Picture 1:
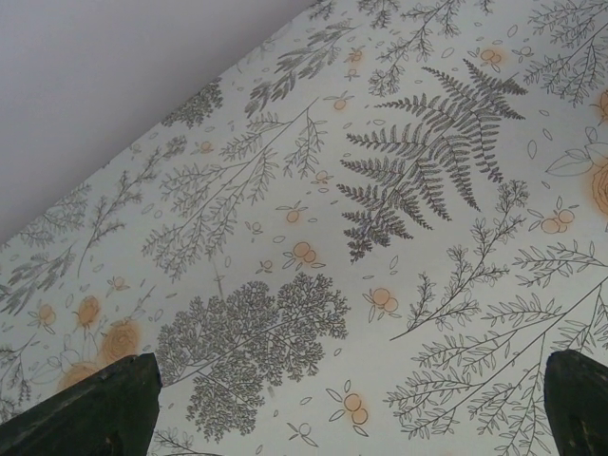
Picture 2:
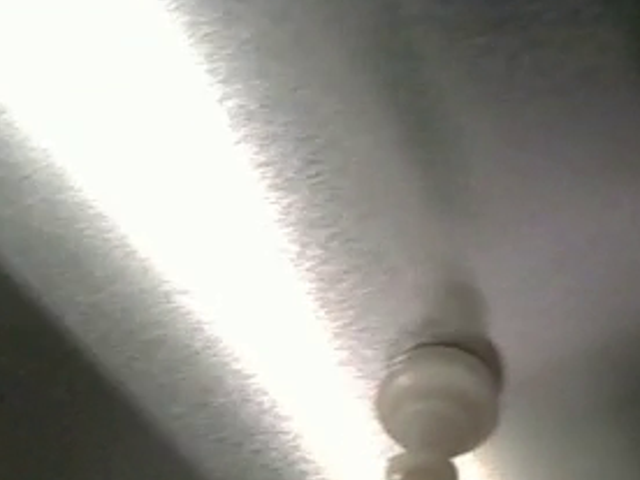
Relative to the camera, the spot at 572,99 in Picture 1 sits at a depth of 23.9 centimetres.
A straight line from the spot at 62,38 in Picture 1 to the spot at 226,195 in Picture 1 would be 14.2 centimetres long.
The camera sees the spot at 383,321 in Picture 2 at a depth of 13.5 centimetres.
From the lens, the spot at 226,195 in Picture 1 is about 30.0 centimetres away.
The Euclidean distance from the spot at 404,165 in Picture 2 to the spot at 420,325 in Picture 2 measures 2.3 centimetres.
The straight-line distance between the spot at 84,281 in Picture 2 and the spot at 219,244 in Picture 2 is 2.0 centimetres.
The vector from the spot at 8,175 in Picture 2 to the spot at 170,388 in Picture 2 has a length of 3.6 centimetres.
